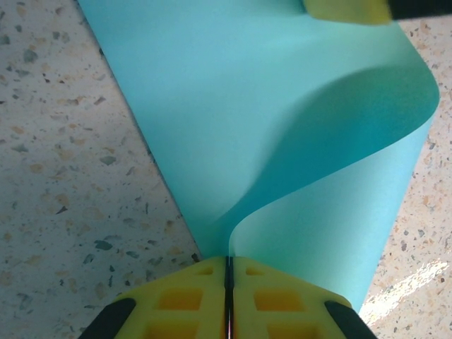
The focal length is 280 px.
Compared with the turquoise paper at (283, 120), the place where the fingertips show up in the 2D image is lower.
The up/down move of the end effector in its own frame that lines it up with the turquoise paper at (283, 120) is 0.045 m up.
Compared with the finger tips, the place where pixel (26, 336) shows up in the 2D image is lower.
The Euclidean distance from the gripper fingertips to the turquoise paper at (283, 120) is 0.054 m.
